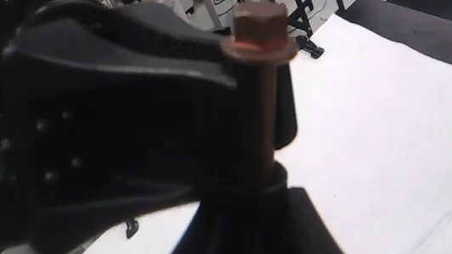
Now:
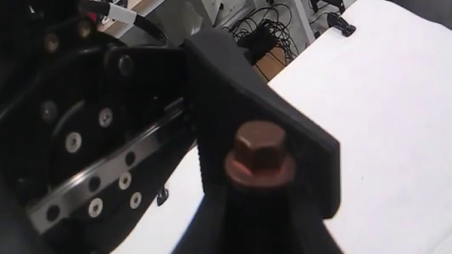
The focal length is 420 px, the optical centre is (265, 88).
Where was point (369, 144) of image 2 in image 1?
[340, 161]
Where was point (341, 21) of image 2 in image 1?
[309, 44]
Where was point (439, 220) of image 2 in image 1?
[411, 233]
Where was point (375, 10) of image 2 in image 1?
[341, 32]
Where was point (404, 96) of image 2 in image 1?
[372, 113]
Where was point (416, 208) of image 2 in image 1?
[389, 222]
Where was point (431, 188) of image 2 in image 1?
[402, 202]
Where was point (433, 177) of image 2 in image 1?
[403, 191]
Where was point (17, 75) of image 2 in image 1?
moved
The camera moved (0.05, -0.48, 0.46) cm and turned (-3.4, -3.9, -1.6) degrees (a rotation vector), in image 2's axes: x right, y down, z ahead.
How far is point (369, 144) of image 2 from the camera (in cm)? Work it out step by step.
In image 1: (340, 161)
Lens distortion: small
Without the rotation = (340, 161) rotated by (3.4, 3.9, 1.6) degrees = (367, 139)
Shift in y = 139 - 144 = -5 px, too small to triangulate
Depth: about 46.5 cm
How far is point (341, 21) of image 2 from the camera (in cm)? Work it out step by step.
In image 1: (309, 44)
Lens distortion: small
Without the rotation = (309, 44) rotated by (3.4, 3.9, 1.6) degrees = (340, 20)
Shift in x = 340 - 341 = -1 px, too small to triangulate
Depth: about 64.1 cm
